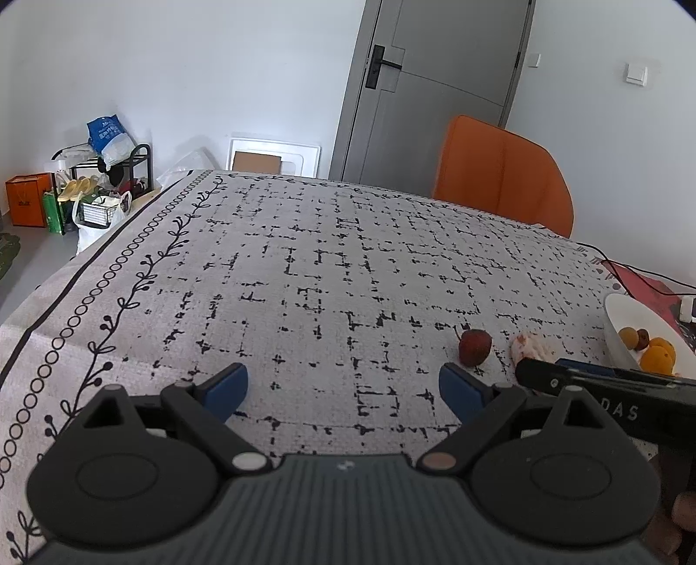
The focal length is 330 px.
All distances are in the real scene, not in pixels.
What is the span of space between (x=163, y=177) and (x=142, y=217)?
137.2 centimetres

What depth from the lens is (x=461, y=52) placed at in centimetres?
123.5

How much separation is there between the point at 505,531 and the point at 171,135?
1.860 metres

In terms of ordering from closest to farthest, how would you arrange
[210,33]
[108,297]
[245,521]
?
1. [245,521]
2. [108,297]
3. [210,33]

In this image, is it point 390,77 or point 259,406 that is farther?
point 390,77

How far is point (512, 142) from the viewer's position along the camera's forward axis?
72.7 centimetres

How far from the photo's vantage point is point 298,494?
5.0 centimetres

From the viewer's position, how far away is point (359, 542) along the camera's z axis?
4.0 cm

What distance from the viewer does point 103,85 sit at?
44.22 inches

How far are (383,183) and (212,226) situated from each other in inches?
58.99

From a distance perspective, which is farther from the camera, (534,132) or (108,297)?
(534,132)

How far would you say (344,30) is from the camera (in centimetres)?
116.8

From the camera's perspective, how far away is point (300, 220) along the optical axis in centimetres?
32.7

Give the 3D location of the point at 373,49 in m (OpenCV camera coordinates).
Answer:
(0.134, -1.150, 1.228)

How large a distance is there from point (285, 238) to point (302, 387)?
16.1 cm

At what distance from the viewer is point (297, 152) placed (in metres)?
1.518

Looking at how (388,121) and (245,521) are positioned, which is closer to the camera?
(245,521)

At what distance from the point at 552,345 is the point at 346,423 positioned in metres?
0.198

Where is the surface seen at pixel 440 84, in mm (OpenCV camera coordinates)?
(482, -1047, 1346)

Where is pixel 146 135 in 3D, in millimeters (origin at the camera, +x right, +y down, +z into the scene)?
(-1067, -840, 1359)

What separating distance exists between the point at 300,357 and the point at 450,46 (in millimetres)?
1726

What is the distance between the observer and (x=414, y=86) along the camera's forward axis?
1353 mm

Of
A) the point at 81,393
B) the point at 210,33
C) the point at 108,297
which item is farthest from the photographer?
the point at 210,33
